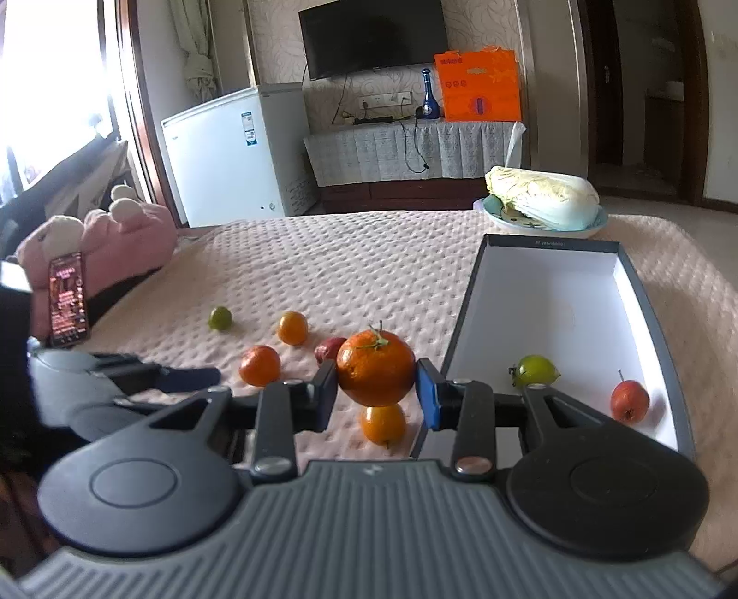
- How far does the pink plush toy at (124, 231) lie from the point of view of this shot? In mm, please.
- I'd estimate 487 mm.
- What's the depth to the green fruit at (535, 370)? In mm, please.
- Depth: 226 mm.
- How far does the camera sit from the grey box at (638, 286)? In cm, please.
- The depth is 26.2 cm.
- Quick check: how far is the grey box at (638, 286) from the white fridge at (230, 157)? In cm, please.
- Estimated: 205.1 cm.
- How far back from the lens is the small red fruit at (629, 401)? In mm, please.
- The camera is 177 mm from the small red fruit at (629, 401).
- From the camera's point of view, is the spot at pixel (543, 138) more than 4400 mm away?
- No.
